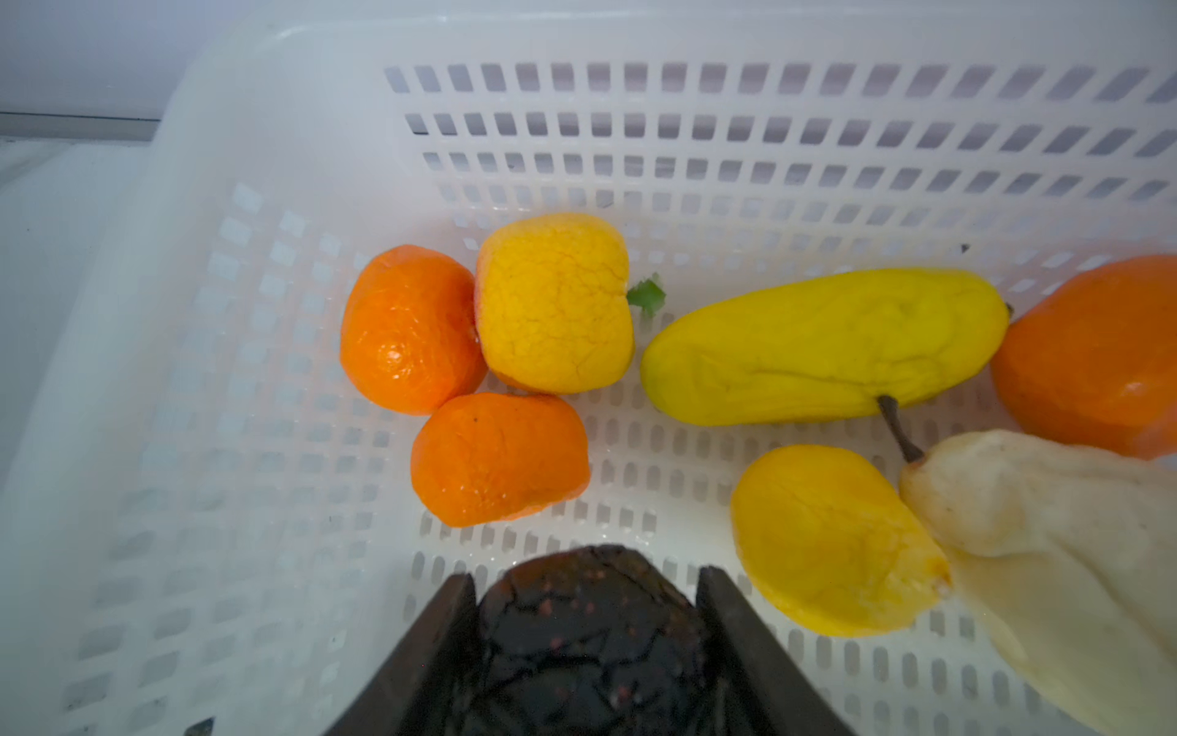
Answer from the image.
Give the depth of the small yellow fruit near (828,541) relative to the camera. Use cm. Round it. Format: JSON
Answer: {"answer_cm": 11}
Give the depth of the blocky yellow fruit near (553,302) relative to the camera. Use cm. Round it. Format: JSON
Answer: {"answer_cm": 13}
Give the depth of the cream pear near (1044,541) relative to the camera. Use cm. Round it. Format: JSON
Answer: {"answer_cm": 10}
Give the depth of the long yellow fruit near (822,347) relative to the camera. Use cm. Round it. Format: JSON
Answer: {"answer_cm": 13}
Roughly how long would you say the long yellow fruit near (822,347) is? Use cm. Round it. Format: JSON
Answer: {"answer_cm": 12}
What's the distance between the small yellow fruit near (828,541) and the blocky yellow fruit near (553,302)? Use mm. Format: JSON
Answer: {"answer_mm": 101}
